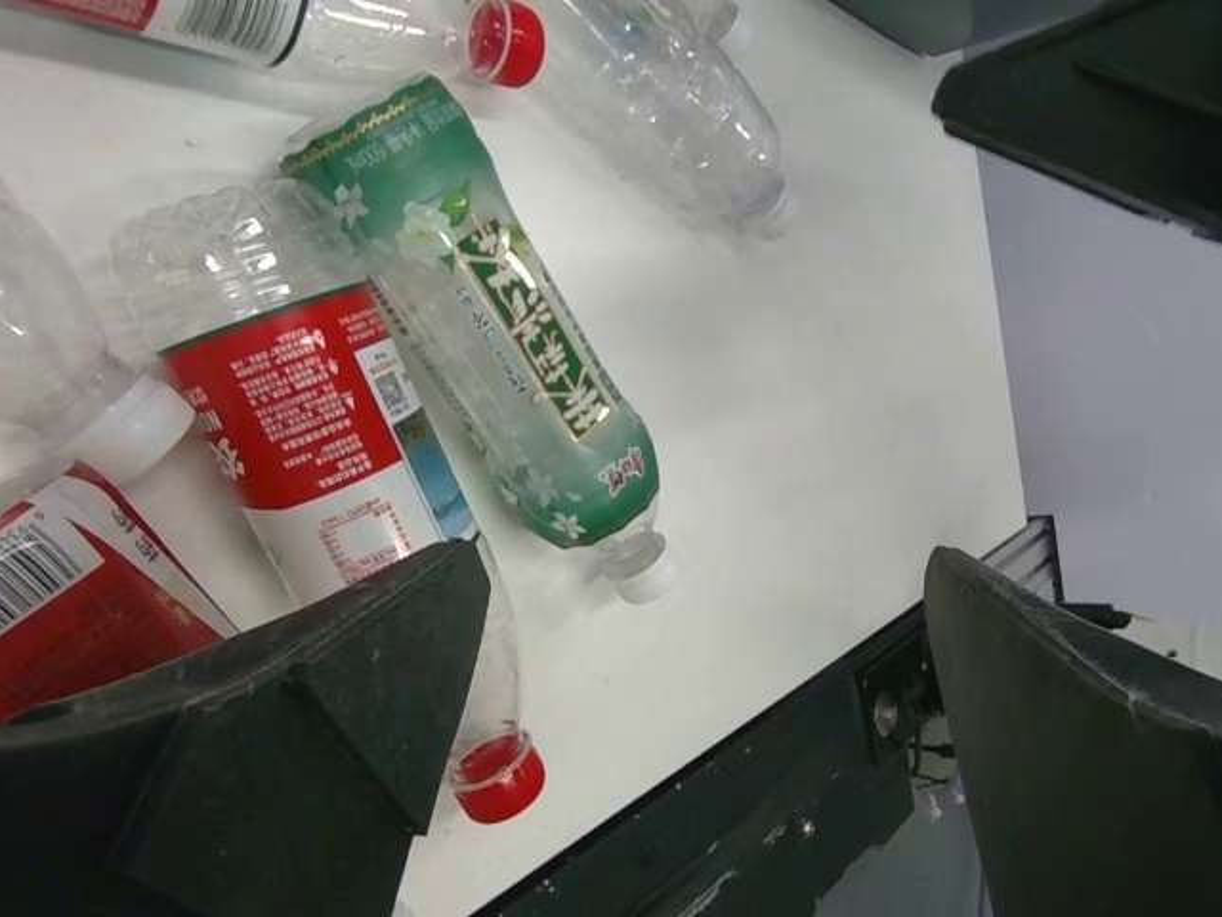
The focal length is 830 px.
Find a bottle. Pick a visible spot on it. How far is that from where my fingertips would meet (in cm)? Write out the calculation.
Where the fingertips would meet: at (700, 560), depth: about 14.9 cm
Bottle: at (476, 314), depth: about 28.8 cm
Ahead = object depth - fingertip depth = 28.8 - 14.9 = 13.9 cm
Right of the fingertips: about -8.3 cm
Down from the fingertips: about -7.0 cm
Total distance = sqrt(ahead^2 + right^2 + down^2) = sqrt(13.9^2 + (-8.3)^2 + (-7.0)^2) = 17.6 cm
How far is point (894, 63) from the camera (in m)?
0.664
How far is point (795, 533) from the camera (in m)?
0.520
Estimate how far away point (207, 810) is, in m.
0.072
